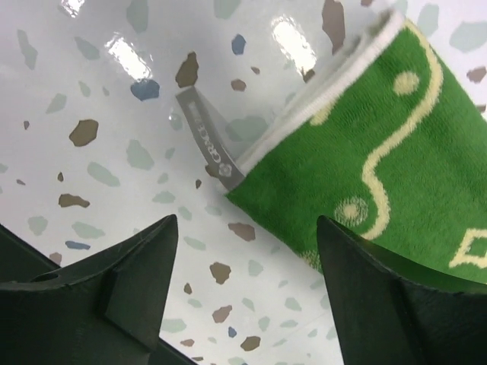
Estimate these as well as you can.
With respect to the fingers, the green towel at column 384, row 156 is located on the right.
